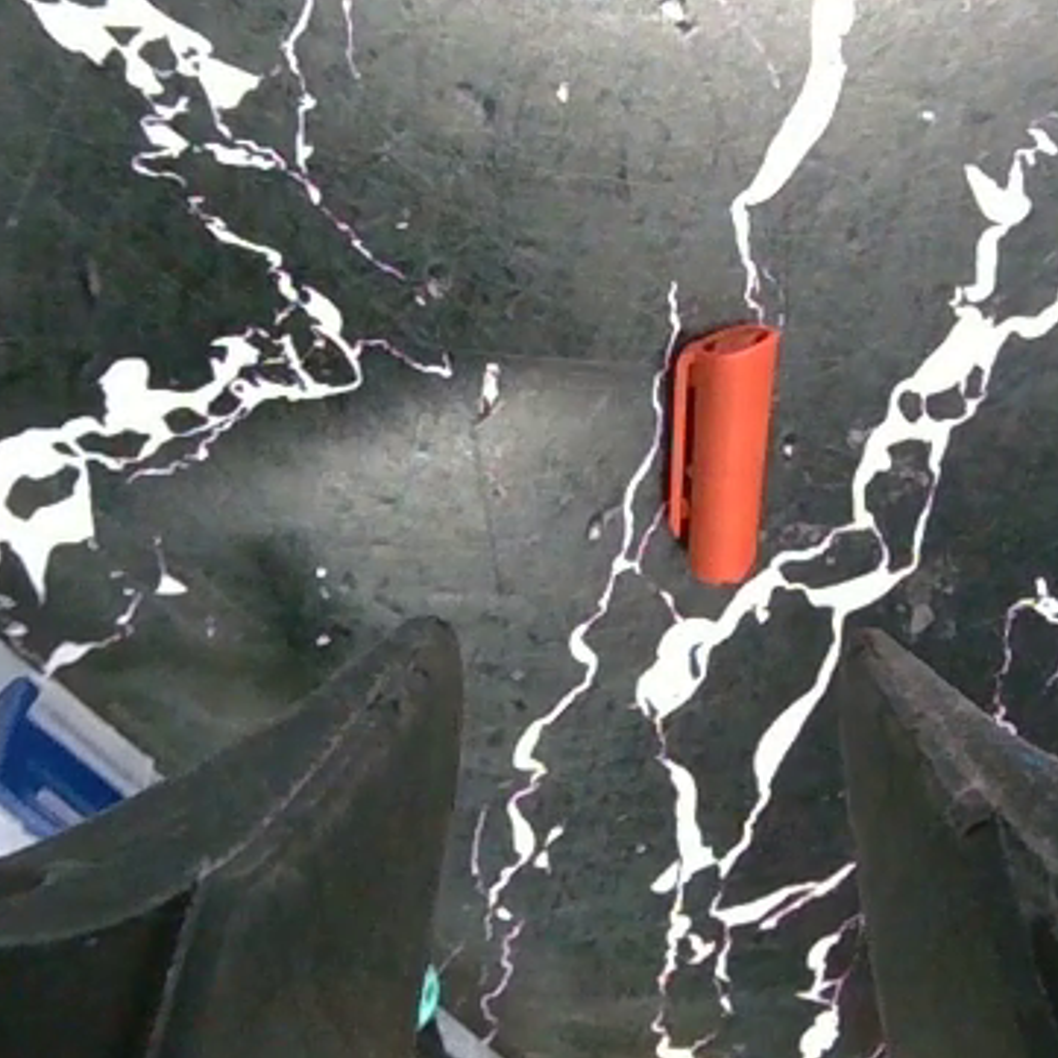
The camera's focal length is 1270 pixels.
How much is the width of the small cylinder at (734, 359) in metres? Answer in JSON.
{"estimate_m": 0.016}
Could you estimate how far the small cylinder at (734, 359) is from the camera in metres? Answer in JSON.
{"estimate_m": 0.187}
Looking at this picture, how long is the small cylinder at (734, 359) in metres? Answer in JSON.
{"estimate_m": 0.040}
